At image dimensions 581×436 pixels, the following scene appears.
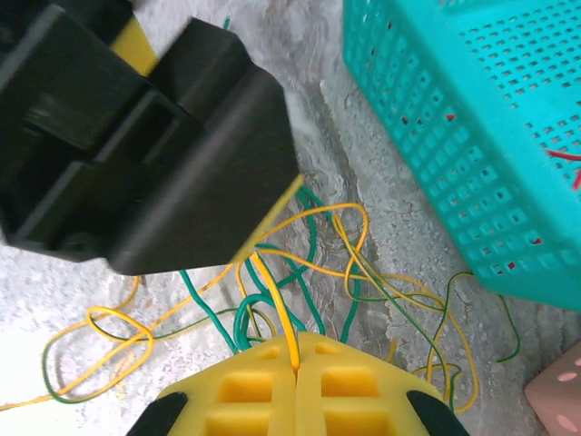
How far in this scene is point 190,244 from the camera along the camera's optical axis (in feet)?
0.300

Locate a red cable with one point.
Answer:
[562, 155]

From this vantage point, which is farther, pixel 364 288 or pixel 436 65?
pixel 364 288

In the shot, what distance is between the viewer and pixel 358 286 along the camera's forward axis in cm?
20.2

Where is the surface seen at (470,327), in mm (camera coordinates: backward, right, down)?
(-205, 104, 64)

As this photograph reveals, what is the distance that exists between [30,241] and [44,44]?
3.7cm

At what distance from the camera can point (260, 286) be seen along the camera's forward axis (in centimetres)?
18.9

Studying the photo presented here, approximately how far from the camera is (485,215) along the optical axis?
0.170 m

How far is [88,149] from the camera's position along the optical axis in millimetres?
69

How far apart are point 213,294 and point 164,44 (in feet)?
0.553

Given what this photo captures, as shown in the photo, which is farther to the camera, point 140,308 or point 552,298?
point 140,308

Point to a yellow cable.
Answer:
(273, 291)

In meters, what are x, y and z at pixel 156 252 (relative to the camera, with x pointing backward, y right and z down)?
(-0.085, -0.032, 0.008)

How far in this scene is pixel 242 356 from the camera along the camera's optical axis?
0.259 feet

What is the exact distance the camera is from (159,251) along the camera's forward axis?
0.085 meters

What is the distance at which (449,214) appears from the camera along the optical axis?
204 millimetres

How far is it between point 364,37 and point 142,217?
0.570 ft

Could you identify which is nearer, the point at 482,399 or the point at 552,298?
the point at 552,298

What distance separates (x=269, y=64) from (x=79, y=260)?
8.00 inches
